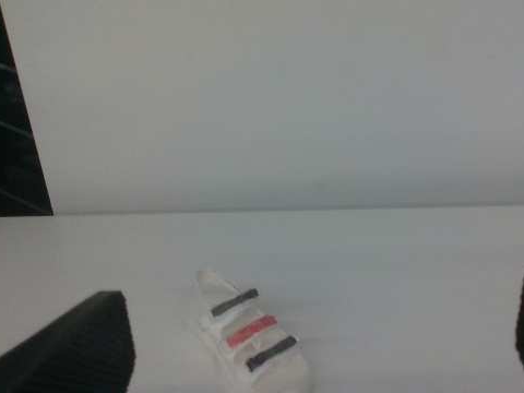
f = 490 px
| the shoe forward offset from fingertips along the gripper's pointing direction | 6.9 inches |
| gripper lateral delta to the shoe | 1.6 inches left |
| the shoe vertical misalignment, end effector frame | 5.5 inches down |
